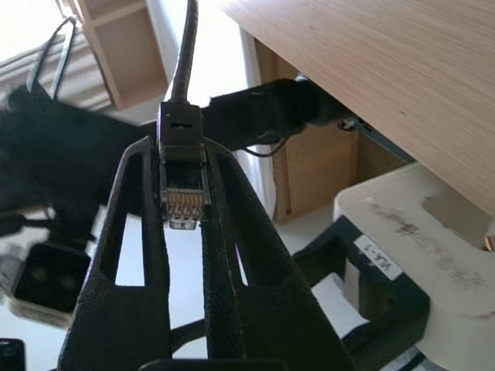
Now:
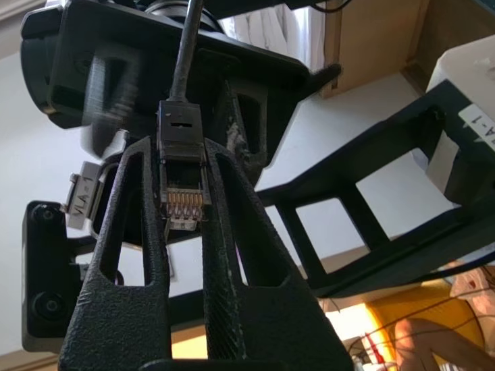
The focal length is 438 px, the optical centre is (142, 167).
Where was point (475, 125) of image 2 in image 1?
[367, 252]
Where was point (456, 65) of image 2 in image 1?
[348, 203]
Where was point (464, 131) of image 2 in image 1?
[360, 257]
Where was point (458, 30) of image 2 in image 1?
[386, 159]
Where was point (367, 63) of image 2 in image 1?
[314, 190]
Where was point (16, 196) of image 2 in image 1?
out of view
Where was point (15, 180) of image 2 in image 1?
out of view
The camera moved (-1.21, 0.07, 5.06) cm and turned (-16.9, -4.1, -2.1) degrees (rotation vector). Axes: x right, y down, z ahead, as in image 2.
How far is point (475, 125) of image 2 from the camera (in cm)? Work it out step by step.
Match in image 1: (367, 252)
Lens distortion: small
Corrected for the turn = (367, 252) rotated by (16.9, 4.1, 2.1) degrees = (403, 131)
Parallax in x = 403 − 475 = -72 px
Pixels from centre = 403 − 142 = 261 px
Depth = (focal length × move right − pixels from centre × move ahead) ÷ parallax = (438 × (-1.21) − 261 × 5.06) ÷ (-72) = (-529.98 − 1320.66) ÷ (-72) = -1850.64 ÷ (-72) = 25.7 cm
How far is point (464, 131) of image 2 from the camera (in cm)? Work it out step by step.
Match in image 1: (360, 257)
Lens distortion: small
Corrected for the turn = (360, 257) rotated by (16.9, 4.1, 2.1) degrees = (395, 136)
Parallax in x = 395 − 464 = -69 px
Pixels from centre = 395 − 142 = 253 px
Depth = (focal length × move right − pixels from centre × move ahead) ÷ parallax = (438 × (-1.21) − 253 × 5.06) ÷ (-69) = (-529.98 − 1280.18) ÷ (-69) = -1810.16 ÷ (-69) = 26.2 cm
